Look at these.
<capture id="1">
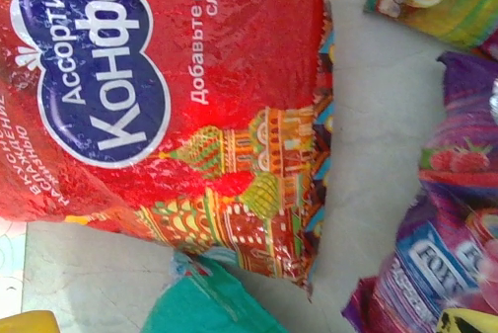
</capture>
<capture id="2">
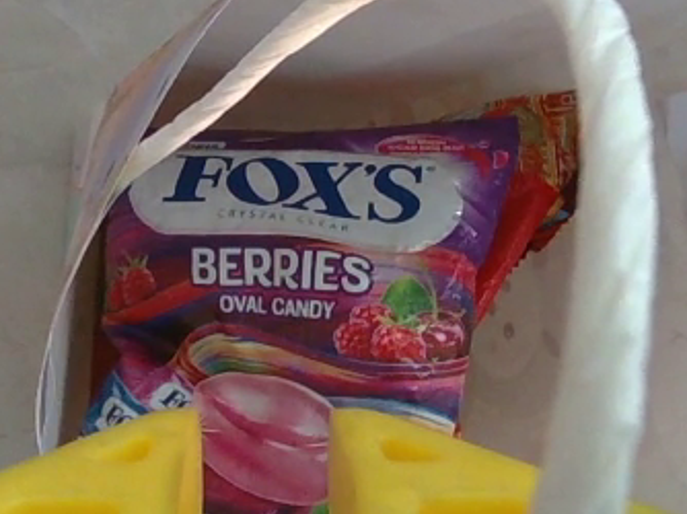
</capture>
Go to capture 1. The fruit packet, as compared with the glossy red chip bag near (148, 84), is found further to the right in the image.
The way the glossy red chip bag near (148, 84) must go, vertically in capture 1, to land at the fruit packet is down.
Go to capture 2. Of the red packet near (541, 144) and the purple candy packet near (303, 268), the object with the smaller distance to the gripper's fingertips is the purple candy packet.
